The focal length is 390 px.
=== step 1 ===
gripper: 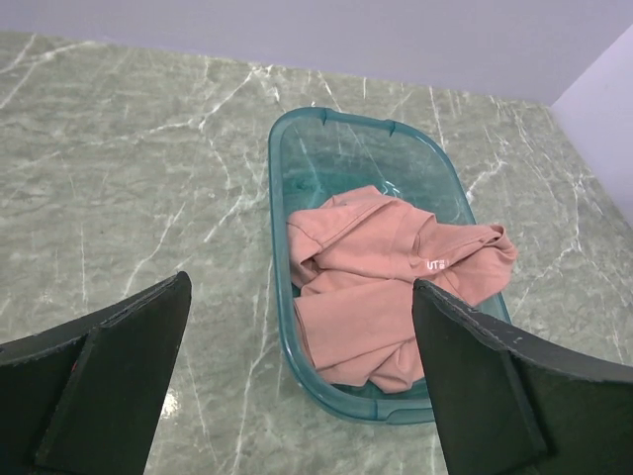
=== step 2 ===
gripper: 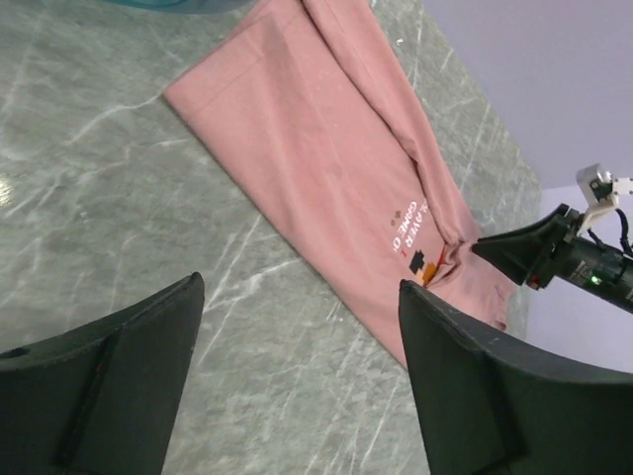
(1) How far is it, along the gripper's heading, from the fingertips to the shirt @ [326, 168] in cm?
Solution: 22.3 centimeters
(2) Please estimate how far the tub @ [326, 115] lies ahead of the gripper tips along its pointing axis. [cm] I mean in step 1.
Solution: 35.3 centimeters
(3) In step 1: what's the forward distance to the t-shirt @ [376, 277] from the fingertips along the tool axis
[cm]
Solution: 14.8 centimeters
